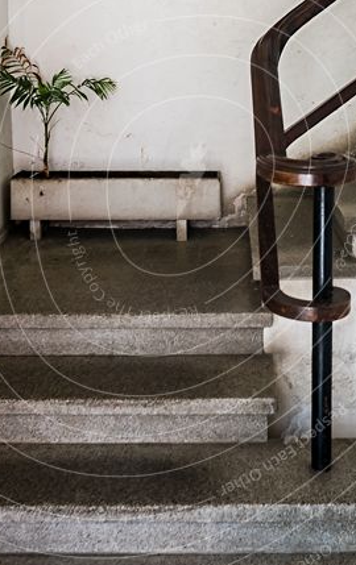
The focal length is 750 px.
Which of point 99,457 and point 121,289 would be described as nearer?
point 99,457

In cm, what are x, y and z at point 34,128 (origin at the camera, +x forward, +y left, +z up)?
(291, 56, 60)

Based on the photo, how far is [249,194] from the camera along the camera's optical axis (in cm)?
290

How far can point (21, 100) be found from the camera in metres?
2.73

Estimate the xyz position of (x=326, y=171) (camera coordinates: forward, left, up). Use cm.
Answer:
(140, -28, 21)

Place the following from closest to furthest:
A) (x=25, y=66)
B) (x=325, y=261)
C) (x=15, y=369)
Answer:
(x=325, y=261), (x=15, y=369), (x=25, y=66)

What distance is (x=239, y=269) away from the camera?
2.35 m

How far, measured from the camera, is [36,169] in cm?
295

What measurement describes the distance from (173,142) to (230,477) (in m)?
1.56

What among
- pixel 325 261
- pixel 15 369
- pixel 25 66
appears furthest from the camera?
pixel 25 66

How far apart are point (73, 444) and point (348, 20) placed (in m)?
1.89

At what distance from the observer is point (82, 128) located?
2.91m

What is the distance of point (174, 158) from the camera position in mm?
2920

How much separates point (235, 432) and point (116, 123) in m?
1.50

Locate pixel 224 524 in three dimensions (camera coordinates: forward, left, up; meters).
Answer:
(1.62, -0.10, -0.50)

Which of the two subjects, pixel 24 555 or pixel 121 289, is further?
pixel 121 289

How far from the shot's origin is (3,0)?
108 inches

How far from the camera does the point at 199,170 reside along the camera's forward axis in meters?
2.91

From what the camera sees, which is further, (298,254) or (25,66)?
(25,66)

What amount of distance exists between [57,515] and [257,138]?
908 mm

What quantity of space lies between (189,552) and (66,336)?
653 mm

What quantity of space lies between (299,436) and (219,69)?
4.90 ft

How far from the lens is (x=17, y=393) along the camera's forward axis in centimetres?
184
